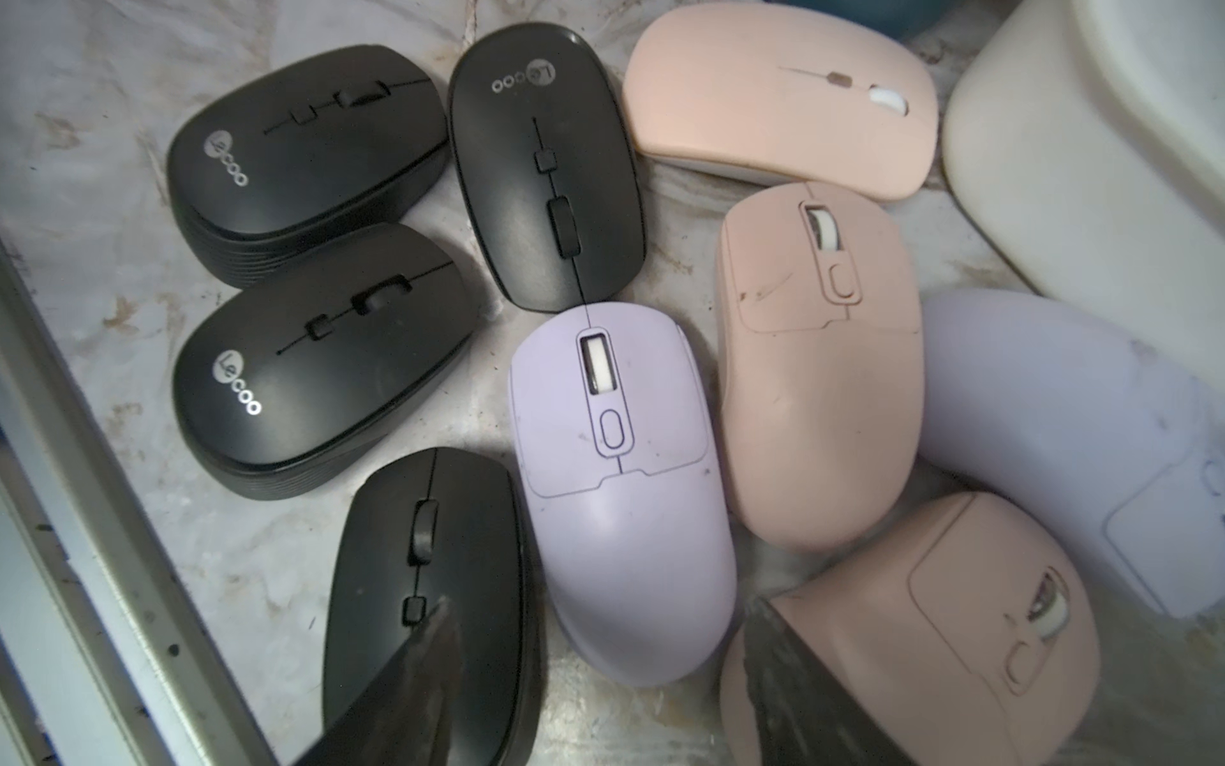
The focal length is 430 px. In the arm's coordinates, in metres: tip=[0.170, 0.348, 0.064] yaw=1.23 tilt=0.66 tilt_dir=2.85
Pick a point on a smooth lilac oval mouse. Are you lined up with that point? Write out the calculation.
Smooth lilac oval mouse: pixel (614, 440)
Going straight down, the gripper lands at: (608, 602)
Gap right in the image: about 0.001 m
Gap up in the image: about 0.040 m
Image right, in the arm's axes = (cos(yaw), sin(yaw)) = (cos(1.23), sin(1.23)) = (0.334, 0.942)
Image up, in the arm's axes = (-sin(yaw), cos(yaw)) = (-0.942, 0.334)
Move = gap right * image right + gap up * image up = 0.001 * (0.334, 0.942) + 0.040 * (-0.942, 0.334) = (-0.037, 0.014) m
Goal = tip + move = (0.170, 0.348) + (-0.037, 0.014) = (0.133, 0.362) m
Length of the move = sqrt((-0.037)^2 + 0.014^2) = 0.040 m
Lined up (within 0.02 m)? 0.040 >= 0.02, so no
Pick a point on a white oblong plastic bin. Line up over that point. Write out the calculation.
White oblong plastic bin: pixel (1086, 105)
Going straight down, the gripper lands at: (608, 602)
Gap right in the image: about 0.125 m
Gap up in the image: about 0.121 m
Image right, in the arm's axes = (cos(yaw), sin(yaw)) = (cos(1.23), sin(1.23)) = (0.334, 0.942)
Image up, in the arm's axes = (-sin(yaw), cos(yaw)) = (-0.942, 0.334)
Move = gap right * image right + gap up * image up = 0.125 * (0.334, 0.942) + 0.121 * (-0.942, 0.334) = (-0.072, 0.158) m
Goal = tip + move = (0.170, 0.348) + (-0.072, 0.158) = (0.098, 0.506) m
Length of the move = sqrt((-0.072)^2 + 0.158^2) = 0.174 m
Lined up already (within 0.02 m)? 0.174 >= 0.02, so no
